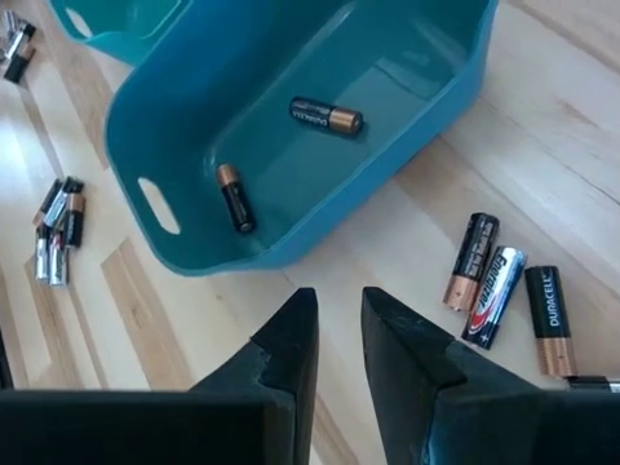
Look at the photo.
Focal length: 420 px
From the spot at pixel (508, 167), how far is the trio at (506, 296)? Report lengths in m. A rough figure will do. 0.07 meters
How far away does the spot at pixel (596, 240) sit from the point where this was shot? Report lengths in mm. 197 millimeters
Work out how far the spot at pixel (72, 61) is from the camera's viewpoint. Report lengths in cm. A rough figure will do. 44 centimeters
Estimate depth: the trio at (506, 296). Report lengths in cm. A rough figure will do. 20 centimeters
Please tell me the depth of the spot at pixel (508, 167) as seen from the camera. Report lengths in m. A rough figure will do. 0.22 meters
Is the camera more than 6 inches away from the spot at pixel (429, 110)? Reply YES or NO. YES
